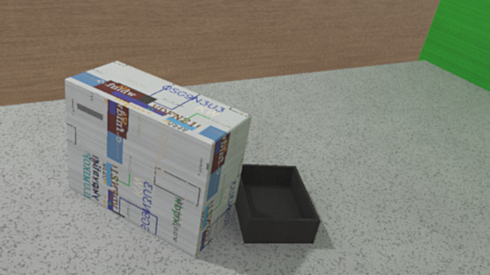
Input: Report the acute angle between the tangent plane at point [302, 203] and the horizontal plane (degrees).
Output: 90
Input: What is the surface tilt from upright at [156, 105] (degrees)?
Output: 90
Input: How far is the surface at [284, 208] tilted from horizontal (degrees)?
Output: 0
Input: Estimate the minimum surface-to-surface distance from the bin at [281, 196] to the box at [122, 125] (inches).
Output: 0.2
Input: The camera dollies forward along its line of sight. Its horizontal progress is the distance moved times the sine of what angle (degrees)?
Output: 60
